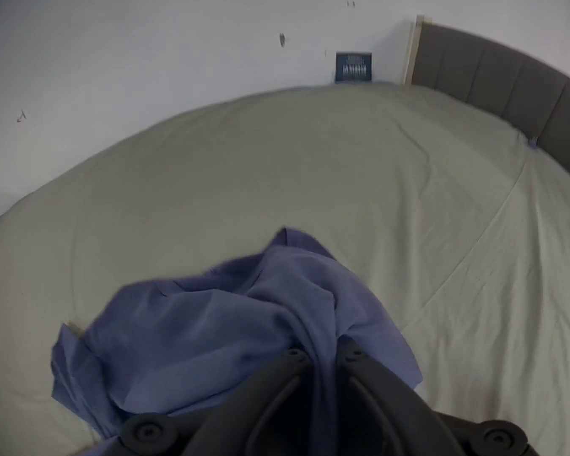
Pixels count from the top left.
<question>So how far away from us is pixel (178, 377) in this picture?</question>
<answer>0.146 m</answer>
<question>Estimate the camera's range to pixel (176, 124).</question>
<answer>0.580 m</answer>
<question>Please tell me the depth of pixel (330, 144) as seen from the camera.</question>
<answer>0.424 m</answer>
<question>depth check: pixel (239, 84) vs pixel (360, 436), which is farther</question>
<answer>pixel (239, 84)</answer>
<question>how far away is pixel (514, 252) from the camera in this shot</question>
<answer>0.229 m</answer>
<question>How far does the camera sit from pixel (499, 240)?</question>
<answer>0.245 m</answer>
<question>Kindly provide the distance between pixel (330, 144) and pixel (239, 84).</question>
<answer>0.530 m</answer>
